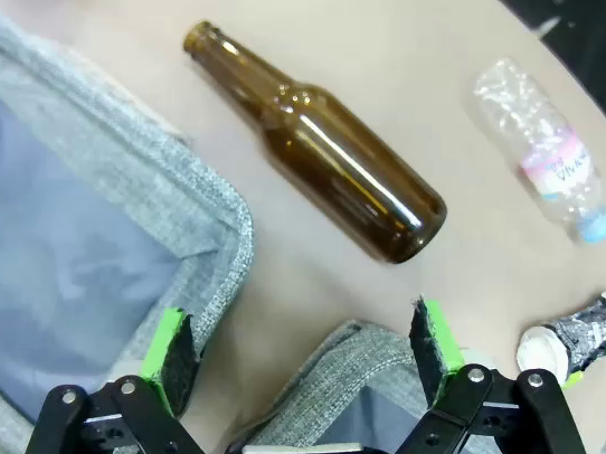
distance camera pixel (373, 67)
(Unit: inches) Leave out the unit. 11.3
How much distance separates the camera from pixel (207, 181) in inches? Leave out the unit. 6.7
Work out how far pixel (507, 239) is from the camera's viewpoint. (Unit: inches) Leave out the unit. 11.7
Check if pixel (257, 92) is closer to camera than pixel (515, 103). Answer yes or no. yes
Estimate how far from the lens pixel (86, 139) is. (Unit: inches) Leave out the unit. 9.0
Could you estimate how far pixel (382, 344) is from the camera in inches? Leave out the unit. 10.1
